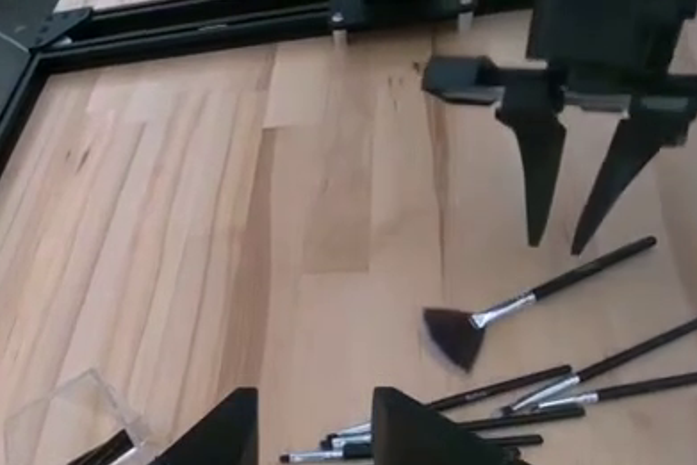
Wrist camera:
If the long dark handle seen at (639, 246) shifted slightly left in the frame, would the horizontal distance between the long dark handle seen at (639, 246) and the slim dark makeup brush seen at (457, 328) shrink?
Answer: Yes
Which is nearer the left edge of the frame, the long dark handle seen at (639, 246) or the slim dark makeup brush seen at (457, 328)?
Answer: The slim dark makeup brush
